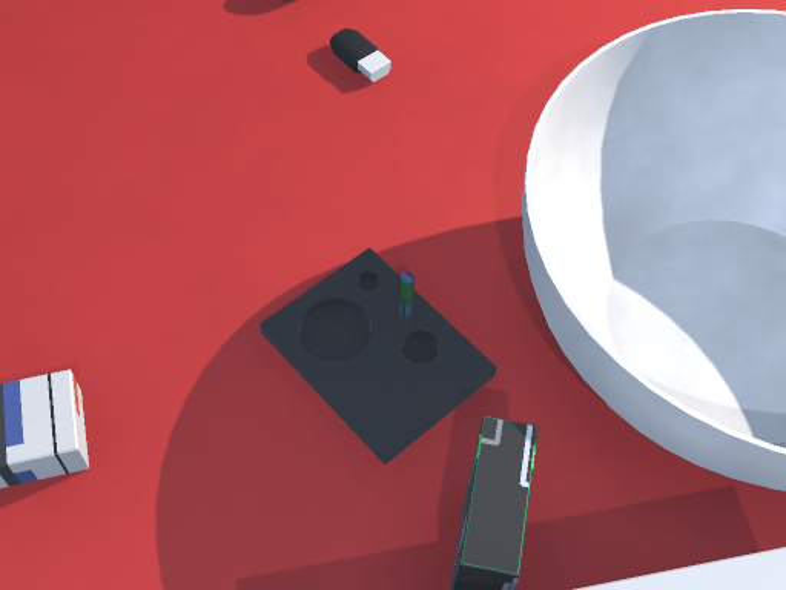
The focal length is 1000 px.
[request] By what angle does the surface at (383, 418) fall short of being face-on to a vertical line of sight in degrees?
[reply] 0°
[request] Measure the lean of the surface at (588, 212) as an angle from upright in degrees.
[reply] 43°
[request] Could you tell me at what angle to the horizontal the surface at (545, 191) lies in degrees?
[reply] 67°
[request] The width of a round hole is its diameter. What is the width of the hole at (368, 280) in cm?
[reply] 1 cm
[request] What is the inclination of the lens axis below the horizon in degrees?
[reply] 57°
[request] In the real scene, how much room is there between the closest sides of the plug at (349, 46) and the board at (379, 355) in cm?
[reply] 12 cm
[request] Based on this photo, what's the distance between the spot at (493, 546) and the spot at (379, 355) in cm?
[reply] 14 cm
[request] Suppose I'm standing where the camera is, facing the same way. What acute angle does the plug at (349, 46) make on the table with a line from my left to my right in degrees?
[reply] 50°
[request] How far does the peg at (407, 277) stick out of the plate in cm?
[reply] 3 cm
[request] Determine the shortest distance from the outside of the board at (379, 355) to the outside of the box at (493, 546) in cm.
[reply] 3 cm
